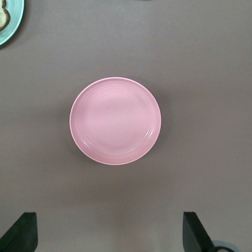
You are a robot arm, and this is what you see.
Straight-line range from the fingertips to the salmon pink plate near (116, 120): 39.8 cm.
